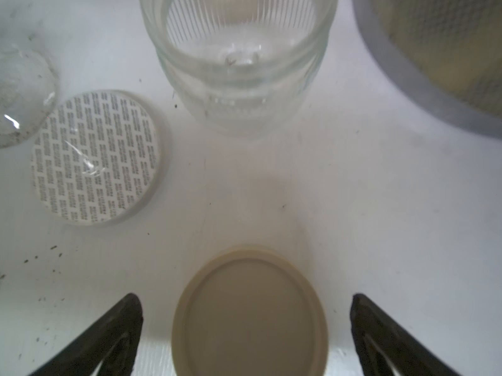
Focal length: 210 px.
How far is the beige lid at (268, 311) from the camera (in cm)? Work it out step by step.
Actual size ≈ 7.8 cm
Edge pixels: (176, 311), (322, 311)
Apparent size = 322 - 176 = 146 px
Depth = focal length × actual size / apparent size = 210 × 7.8 / 146 = 11.2 cm
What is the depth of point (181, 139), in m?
0.143
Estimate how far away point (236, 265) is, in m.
0.115
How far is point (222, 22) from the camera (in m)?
0.157
